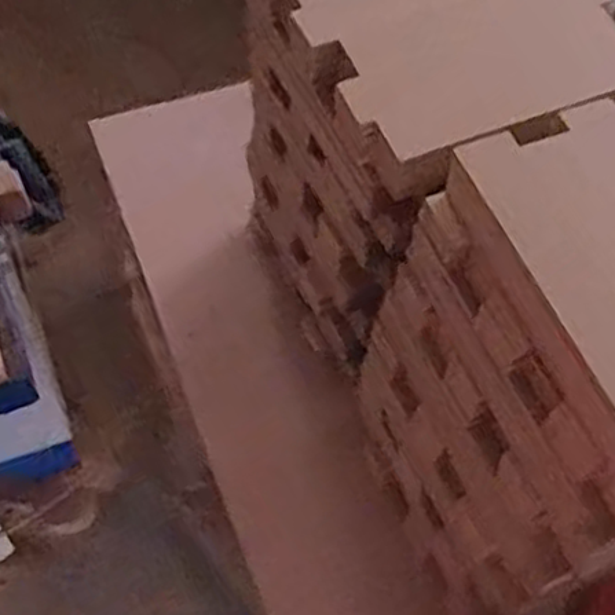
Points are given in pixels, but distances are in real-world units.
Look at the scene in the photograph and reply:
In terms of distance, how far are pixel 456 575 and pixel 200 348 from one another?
0.841ft

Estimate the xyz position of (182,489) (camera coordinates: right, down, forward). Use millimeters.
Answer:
(-168, 243, 1221)

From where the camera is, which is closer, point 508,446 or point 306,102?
point 508,446

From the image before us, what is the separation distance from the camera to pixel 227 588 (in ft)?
3.82

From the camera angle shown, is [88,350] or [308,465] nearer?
[308,465]

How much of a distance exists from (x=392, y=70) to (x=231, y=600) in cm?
86.5

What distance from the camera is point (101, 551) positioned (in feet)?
4.03

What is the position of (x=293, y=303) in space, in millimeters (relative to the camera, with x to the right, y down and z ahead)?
(-10, -3, 670)

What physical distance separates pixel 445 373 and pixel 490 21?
0.623ft

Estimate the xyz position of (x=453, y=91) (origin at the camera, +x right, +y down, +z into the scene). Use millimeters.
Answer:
(74, -110, 460)

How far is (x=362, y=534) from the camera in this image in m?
0.61

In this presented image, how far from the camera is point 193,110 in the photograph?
76.5 centimetres

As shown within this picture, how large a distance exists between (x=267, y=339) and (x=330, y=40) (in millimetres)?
275

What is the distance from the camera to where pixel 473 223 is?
40.2cm

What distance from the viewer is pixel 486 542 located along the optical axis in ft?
1.54

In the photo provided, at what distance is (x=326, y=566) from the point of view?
23.81 inches

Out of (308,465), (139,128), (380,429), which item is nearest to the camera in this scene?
(380,429)

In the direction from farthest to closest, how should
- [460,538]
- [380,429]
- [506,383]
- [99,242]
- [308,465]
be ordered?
[99,242]
[308,465]
[380,429]
[460,538]
[506,383]

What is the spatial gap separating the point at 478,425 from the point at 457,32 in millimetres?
205

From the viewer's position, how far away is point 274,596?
60.7 cm

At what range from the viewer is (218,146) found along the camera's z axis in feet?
2.47

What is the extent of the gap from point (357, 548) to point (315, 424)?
9.2 cm

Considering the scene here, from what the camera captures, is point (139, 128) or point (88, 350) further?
point (88, 350)
